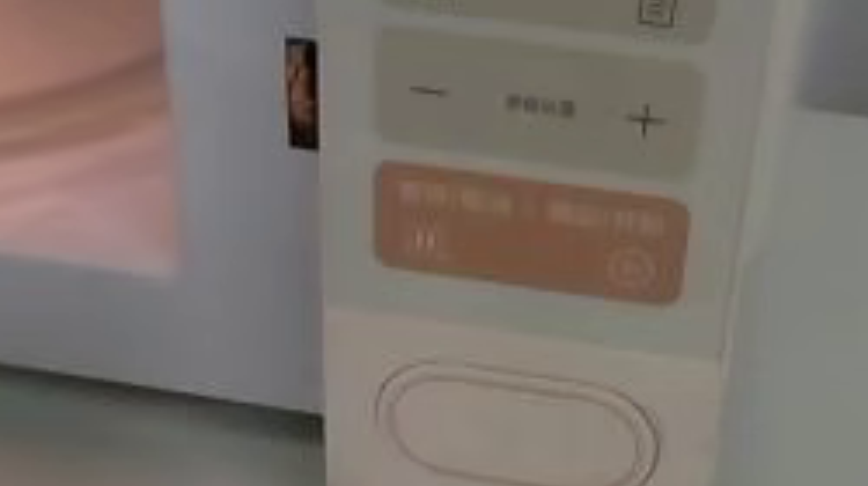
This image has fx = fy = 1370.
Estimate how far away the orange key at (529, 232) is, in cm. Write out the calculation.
Actual span ≈ 5.8 cm
Edge pixels: (375, 211), (684, 255)
Apparent span = √((684 − 375)² + (255 − 211)²) = 312 px
Distance = focal length × actual span ÷ apparent span = 1370 × 5.8 ÷ 312 = 25.5 cm
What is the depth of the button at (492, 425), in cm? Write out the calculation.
Actual span ≈ 5.8 cm
Edge pixels: (375, 406), (656, 453)
Apparent span = √((656 − 375)² + (453 − 406)²) = 285 px
Distance = focal length × actual span ÷ apparent span = 1370 × 5.8 ÷ 285 = 27.9 cm
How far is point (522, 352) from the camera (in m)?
0.267
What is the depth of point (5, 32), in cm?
40.4
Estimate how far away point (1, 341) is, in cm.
32.5
